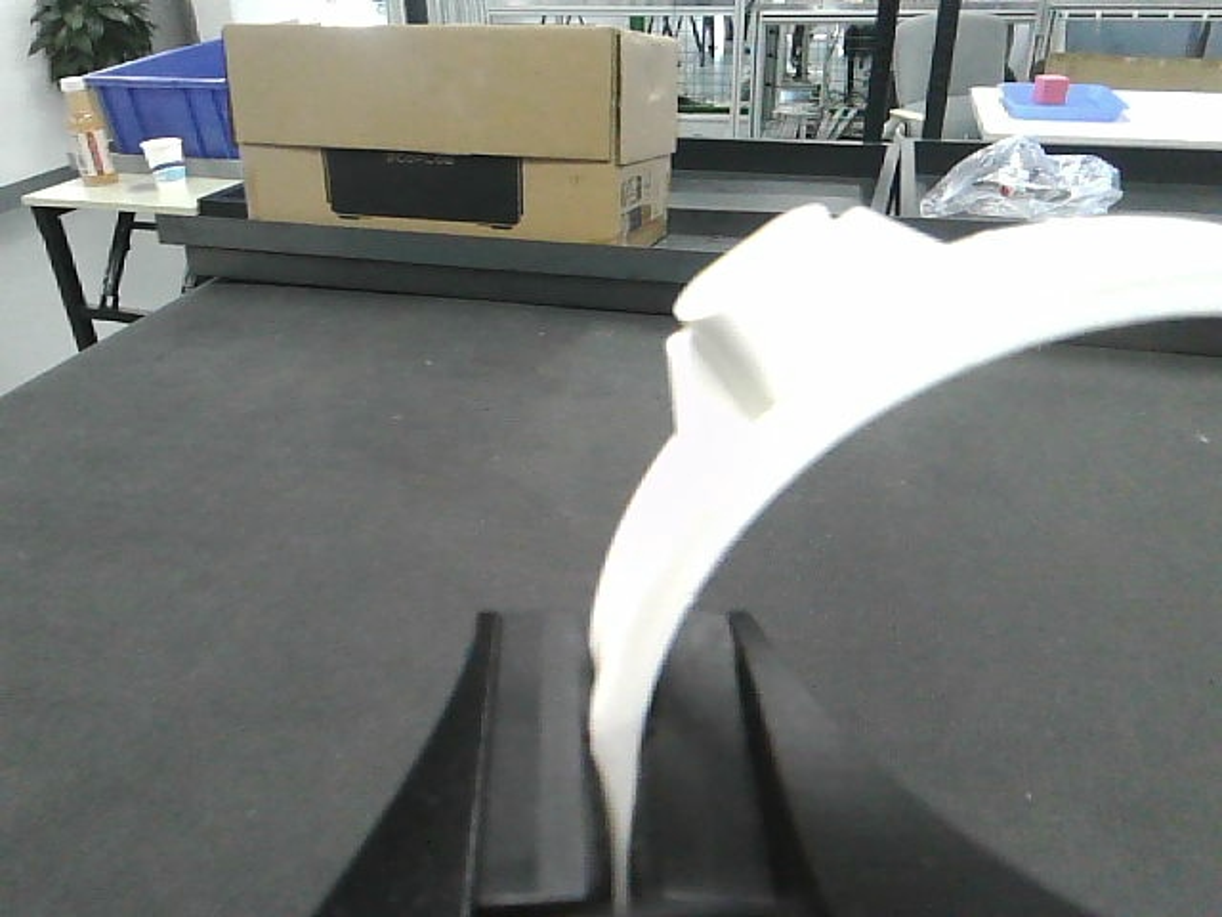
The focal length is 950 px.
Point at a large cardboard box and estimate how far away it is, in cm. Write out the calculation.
Location: (527, 132)
Opposite edges: (234, 120), (674, 137)
Span in the image = √((674 − 234)² + (137 − 120)²) = 440 px
Physical span ≈ 51.3 cm
Depth = focal length × physical span / span in the image = 950 × 51.3 / 440 = 110.8 cm
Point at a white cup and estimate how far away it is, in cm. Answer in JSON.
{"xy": [163, 151], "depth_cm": 168.6}
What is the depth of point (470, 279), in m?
1.099
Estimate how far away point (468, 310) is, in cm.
108.7
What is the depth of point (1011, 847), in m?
0.439
